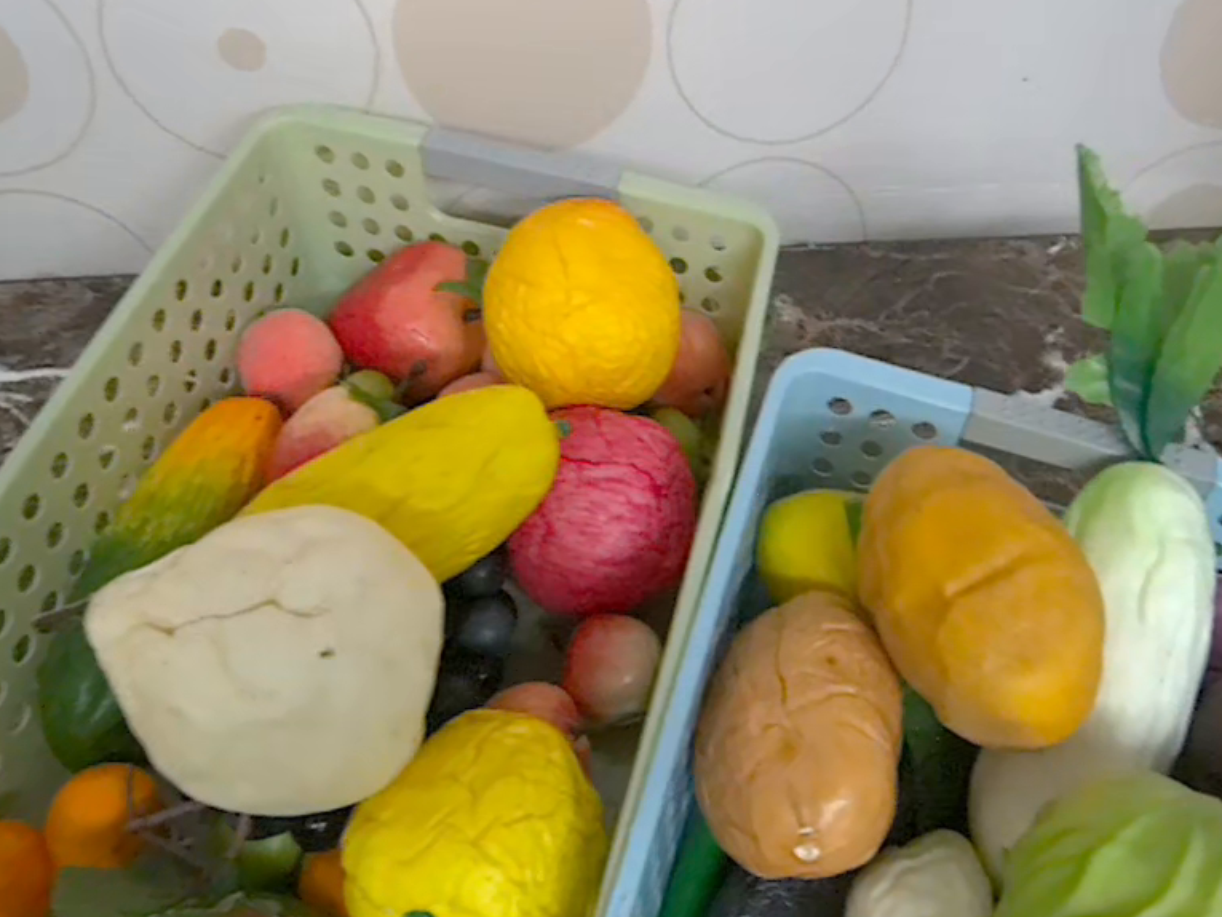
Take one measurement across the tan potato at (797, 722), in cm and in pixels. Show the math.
Physical span: about 7.6 cm
Opposite edges: (797, 596), (797, 877)
Span in pixels = 877 - 596 = 281 px
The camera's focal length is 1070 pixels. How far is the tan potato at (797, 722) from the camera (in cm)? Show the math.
Depth = focal length * physical span / span in pixels = 1070 * 7.6 / 281 = 28.9 cm
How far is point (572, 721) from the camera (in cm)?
33.8
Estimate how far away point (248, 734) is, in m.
0.25
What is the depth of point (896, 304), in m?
0.50
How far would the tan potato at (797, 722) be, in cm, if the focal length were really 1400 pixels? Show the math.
Depth = focal length * physical span / span in pixels = 1400 * 7.6 / 281 = 37.9 cm
